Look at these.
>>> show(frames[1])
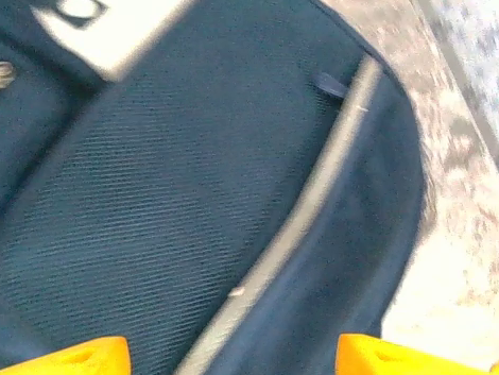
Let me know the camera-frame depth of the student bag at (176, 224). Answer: ~7.7 in
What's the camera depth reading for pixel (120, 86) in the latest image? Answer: ~8.0 in
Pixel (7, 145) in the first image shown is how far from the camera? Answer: ~7.7 in
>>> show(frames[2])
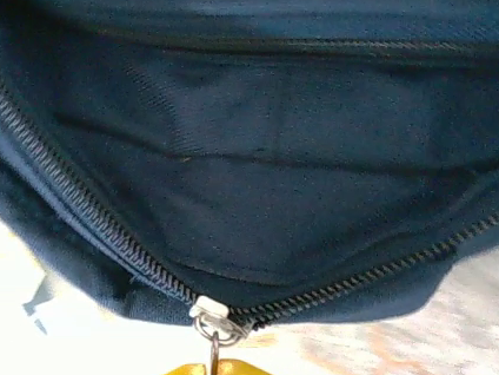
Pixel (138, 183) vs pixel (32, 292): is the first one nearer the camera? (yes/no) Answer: Yes
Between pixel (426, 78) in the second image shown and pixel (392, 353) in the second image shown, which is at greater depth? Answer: Pixel (392, 353) in the second image shown
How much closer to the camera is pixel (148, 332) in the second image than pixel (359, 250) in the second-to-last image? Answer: 1.4 in
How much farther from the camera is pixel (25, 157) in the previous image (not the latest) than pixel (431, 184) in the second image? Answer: 1.6 in
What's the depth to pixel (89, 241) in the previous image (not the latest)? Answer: ~7.0 in
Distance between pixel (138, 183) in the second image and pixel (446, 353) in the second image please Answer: ~5.3 in
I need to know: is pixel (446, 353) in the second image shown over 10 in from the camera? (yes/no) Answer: No
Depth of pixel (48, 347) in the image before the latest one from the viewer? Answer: ~6.4 in
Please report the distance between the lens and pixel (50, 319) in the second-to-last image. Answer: ~6.4 in
